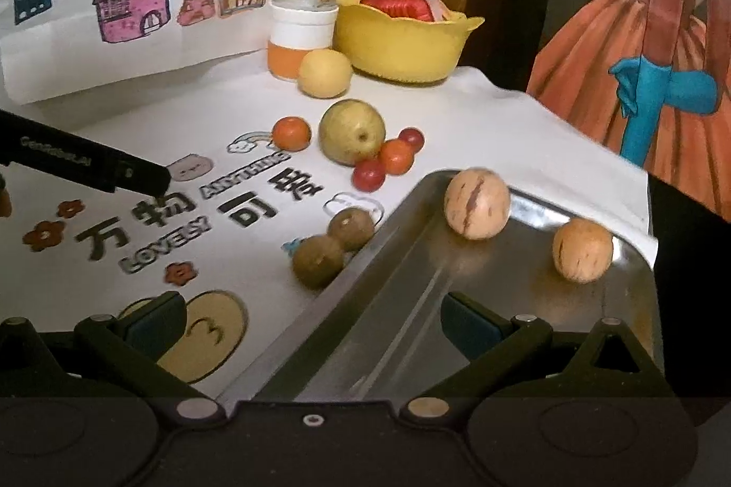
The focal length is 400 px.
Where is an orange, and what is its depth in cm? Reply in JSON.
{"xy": [292, 132], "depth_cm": 32.5}
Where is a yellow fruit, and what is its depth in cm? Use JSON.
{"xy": [325, 73], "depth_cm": 41.0}
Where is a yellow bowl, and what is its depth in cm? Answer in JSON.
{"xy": [398, 49], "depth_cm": 44.3}
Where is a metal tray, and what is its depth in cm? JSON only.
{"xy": [368, 339], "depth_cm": 19.0}
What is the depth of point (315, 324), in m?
0.182
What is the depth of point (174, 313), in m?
0.114
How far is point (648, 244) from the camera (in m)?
0.251
